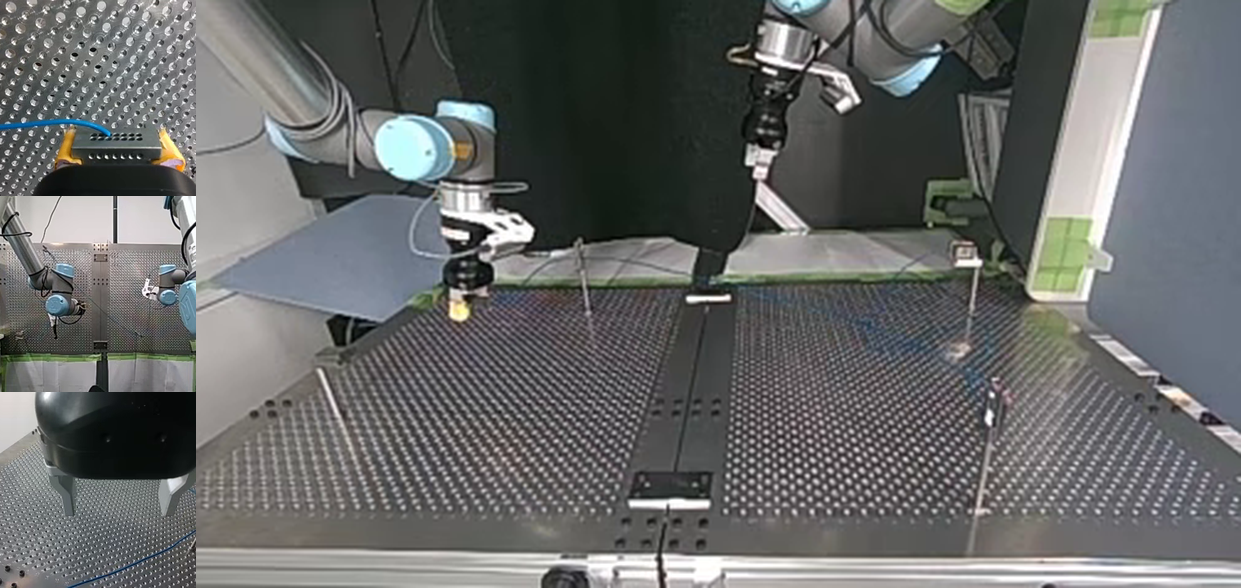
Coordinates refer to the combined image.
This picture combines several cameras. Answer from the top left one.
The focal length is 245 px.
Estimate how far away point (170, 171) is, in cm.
8.2
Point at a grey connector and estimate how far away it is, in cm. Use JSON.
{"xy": [117, 149], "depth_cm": 11.1}
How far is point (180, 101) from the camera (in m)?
0.299
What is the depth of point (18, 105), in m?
0.285
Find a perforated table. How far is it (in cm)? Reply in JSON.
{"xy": [182, 61], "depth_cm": 27.0}
